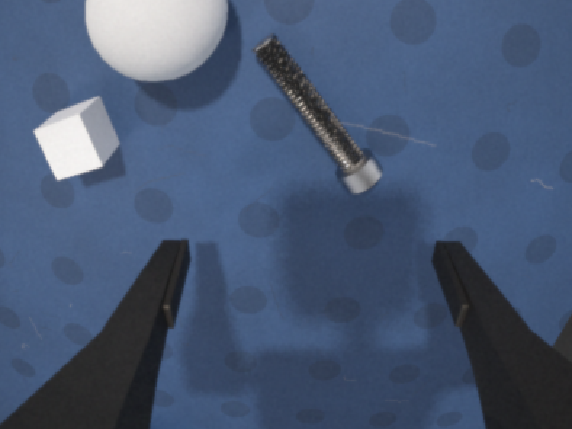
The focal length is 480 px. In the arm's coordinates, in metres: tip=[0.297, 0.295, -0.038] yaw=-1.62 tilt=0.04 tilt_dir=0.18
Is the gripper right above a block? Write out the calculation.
Block: pixel (77, 138)
Spot straight below the gripper: (310, 200)
Gap right in the image ~ -0.082 m
Gap up in the image ~ 0.033 m
Image right, in the arm's axes = (cos(yaw), sin(yaw)) = (cos(-1.62), sin(-1.62)) = (-0.049, -0.999)
Image up, in the arm's axes = (-sin(yaw), cos(yaw)) = (0.999, -0.049)
Move = gap right * image right + gap up * image up = -0.082 * (-0.049, -0.999) + 0.033 * (0.999, -0.049) = (0.037, 0.080) m
New position = tip + move = (0.297, 0.295) + (0.037, 0.080) = (0.334, 0.375) m
Distance to move = sqrt(0.037**2 + 0.080**2) = 0.088 m
Lined up (within 0.02 m)? 0.088 >= 0.02, so no
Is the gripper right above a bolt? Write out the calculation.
Bolt: pixel (325, 125)
Spot straight below the gripper: (310, 200)
Gap right in the image ~ 0.003 m
Gap up in the image ~ 0.035 m
Image right, in the arm's axes = (cos(yaw), sin(yaw)) = (cos(-1.62), sin(-1.62)) = (-0.049, -0.999)
Image up, in the arm's axes = (-sin(yaw), cos(yaw)) = (0.999, -0.049)
Move = gap right * image right + gap up * image up = 0.003 * (-0.049, -0.999) + 0.035 * (0.999, -0.049) = (0.035, -0.005) m
New position = tip + move = (0.297, 0.295) + (0.035, -0.005) = (0.332, 0.290) m
Distance to move = sqrt(0.035**2 + (-0.005)**2) = 0.035 m
Lined up (within 0.02 m)? 0.035 >= 0.02, so no
